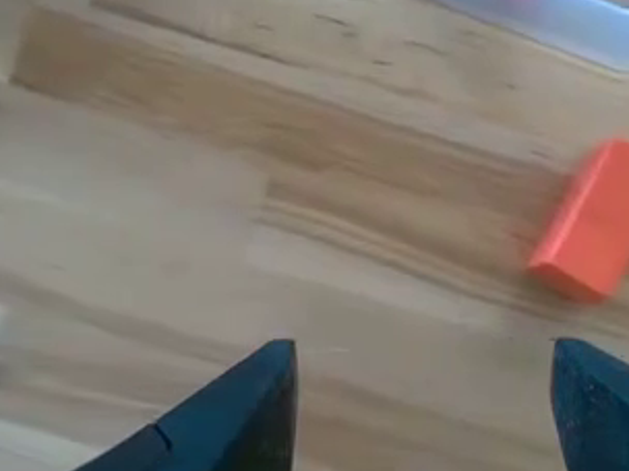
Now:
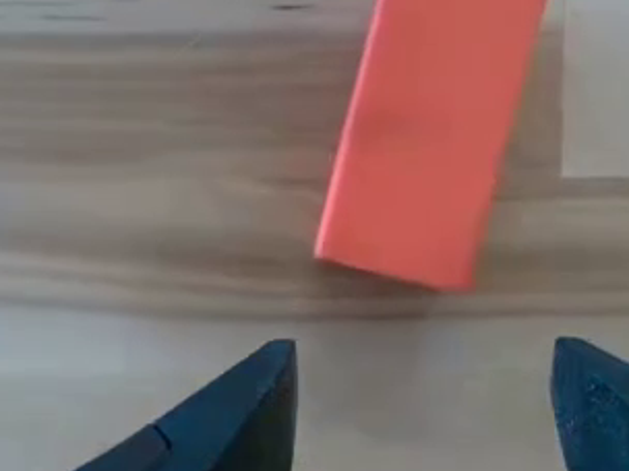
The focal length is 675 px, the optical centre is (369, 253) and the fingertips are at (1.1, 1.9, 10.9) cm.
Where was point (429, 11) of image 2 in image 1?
[621, 173]
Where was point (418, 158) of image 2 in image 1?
[602, 233]
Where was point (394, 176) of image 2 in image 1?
[590, 237]
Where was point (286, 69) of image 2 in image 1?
[528, 181]
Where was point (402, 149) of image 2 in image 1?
[597, 229]
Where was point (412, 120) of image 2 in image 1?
[604, 218]
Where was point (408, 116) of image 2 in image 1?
[603, 216]
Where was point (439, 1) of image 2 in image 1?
[627, 170]
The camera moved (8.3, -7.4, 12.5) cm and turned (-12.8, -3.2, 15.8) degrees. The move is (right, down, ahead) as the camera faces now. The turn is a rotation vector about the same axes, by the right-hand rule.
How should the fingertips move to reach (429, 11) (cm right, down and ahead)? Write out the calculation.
Same point in image 1: (621, 173)
Lens distortion: small
Without the rotation = (621, 173) rotated by (12.8, 3.2, -15.8) degrees = (627, -68)
Disparity in x = 627 − 429 = 198 px
Pixels from centre = 627 − 369 = 258 px
Depth = (focal length × move right − pixels from centre × move ahead) / disparity = (675 × 8.3 − 258 × 12.5) / 198 = (5602.5 − 3225) / 198 = 2377.5 / 198 = 12.0 cm
Right of the camera = (x − centre x) × depth / focal length = (429 − 369) × 12.0 / 675 = 1.1 cm
Down from the camera = (y − centre y) × depth / focal length = (11 − 253) × 12.0 / 675 = -4.3 cm
Offset = (right, down, depth) − fingertips = (1.1, -4.3, 12.0) − (1.1, 1.9, 10.9) = (0.0, -6.2, 1.1) cm
Would closing now pinch that exact spot? no
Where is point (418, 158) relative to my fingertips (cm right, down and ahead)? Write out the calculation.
Same point in image 1: (602, 233)
Lens distortion: small
Without the rotation = (602, 233) rotated by (12.8, 3.2, -15.8) degrees = (619, 5)
Disparity in x = 619 − 418 = 201 px
Pixels from centre = 619 − 369 = 250 px
Depth = (focal length × move right − pixels from centre × move ahead) / disparity = (675 × 8.3 − 250 × 12.5) / 201 = (5602.5 − 3125) / 201 = 2477.5 / 201 = 12.3 cm
Right of the camera = (x − centre x) × depth / focal length = (418 − 369) × 12.3 / 675 = 0.9 cm
Down from the camera = (y − centre y) × depth / focal length = (158 − 253) × 12.3 / 675 = -1.7 cm
Offset = (right, down, depth) − fingertips = (0.9, -1.7, 12.3) − (1.1, 1.9, 10.9) = (-0.2, -3.6, 1.4) cm
Would closing now pinch that exact spot? no
